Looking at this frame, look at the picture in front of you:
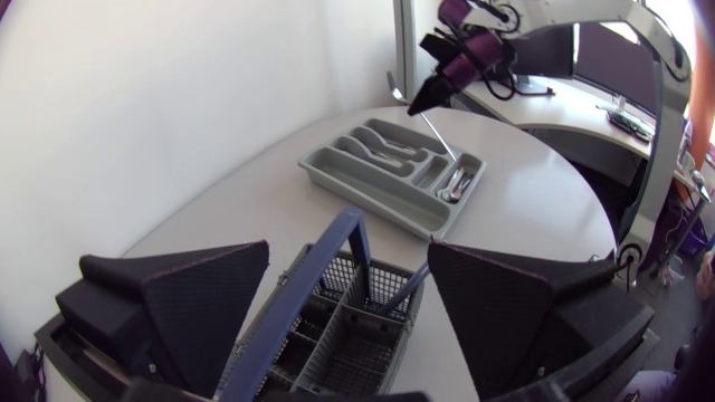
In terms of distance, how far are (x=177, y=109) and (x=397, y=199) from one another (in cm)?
56.6

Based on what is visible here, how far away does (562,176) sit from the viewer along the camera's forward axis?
1.661 feet

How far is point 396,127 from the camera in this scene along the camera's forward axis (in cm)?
68.2

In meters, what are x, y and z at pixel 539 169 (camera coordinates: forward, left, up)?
(0.545, -0.523, 0.035)

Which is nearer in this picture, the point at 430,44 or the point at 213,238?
the point at 430,44

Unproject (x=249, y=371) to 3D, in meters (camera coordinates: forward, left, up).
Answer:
(0.109, 0.056, -0.110)

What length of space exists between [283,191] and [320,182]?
9.5 cm

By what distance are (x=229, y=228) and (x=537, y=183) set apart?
2.431ft

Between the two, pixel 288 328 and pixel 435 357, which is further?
pixel 435 357

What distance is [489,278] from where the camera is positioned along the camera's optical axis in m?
0.060

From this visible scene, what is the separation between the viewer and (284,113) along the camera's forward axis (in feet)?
2.590

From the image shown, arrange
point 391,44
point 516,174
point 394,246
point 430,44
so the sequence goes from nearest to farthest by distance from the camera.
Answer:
point 430,44 → point 394,246 → point 516,174 → point 391,44

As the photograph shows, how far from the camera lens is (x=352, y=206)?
1.708 ft

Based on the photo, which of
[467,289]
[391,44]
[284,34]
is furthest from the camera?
[391,44]

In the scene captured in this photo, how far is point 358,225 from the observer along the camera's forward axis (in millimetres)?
221

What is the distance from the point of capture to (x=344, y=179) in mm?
596

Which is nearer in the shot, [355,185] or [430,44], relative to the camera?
[430,44]

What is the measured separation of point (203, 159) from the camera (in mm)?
612

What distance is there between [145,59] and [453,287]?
66.5cm

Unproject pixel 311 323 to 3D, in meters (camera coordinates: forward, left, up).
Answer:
(0.297, 0.047, -0.187)

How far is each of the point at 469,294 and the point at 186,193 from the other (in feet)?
2.332

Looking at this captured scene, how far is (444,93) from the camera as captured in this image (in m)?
0.330

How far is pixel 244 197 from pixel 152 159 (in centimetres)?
26.3
